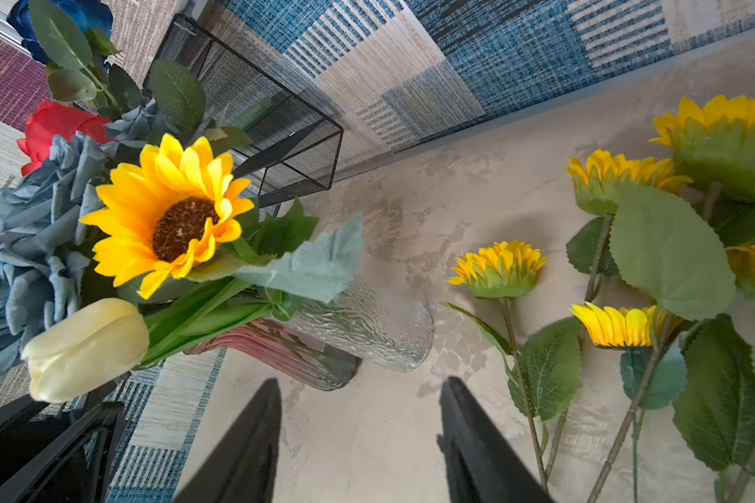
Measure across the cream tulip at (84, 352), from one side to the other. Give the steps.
Physical size ≈ 3.0 cm
Edge pixels: (67, 318), (101, 384)
Size in the image = √((101 − 67)² + (384 − 318)²) = 74 px
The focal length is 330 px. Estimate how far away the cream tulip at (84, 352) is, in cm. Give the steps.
Depth = focal length × physical size / size in the image = 330 × 3.0 / 74 = 13.4 cm
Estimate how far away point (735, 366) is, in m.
0.216
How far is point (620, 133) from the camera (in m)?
0.347
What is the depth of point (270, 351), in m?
0.403
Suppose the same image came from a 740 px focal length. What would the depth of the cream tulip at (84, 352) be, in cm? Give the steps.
Depth = focal length × physical size / size in the image = 740 × 3.0 / 74 = 30.0 cm
